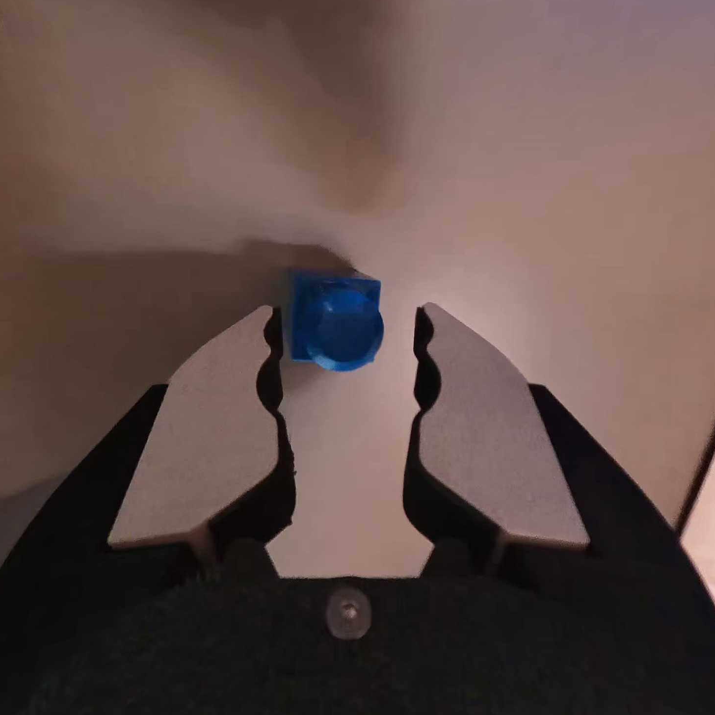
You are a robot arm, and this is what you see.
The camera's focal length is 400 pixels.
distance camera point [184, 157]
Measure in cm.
~14.8 cm
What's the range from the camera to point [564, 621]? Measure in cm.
~5.1 cm
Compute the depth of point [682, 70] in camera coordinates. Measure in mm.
~175 mm
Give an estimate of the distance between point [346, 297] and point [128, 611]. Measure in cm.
~9.3 cm
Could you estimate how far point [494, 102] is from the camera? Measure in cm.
~16.4 cm
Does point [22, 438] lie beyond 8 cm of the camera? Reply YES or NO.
YES
